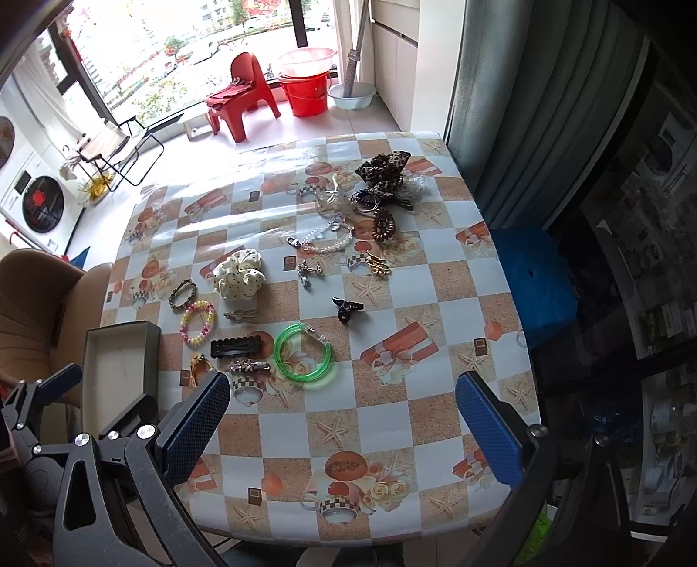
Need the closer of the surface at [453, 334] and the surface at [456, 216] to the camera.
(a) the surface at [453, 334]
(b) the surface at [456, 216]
(a) the surface at [453, 334]
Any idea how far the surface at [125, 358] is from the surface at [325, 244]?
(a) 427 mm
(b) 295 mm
(a) 427 mm
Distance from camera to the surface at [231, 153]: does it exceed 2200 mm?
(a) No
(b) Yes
(a) No
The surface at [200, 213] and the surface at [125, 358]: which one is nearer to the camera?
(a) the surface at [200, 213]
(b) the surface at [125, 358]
(b) the surface at [125, 358]
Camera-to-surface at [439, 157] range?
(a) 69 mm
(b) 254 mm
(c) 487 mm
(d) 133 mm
(c) 487 mm
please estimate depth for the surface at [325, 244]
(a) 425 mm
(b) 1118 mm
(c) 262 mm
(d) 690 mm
(a) 425 mm
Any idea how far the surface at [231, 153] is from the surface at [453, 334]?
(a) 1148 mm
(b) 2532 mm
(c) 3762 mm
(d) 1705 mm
(d) 1705 mm
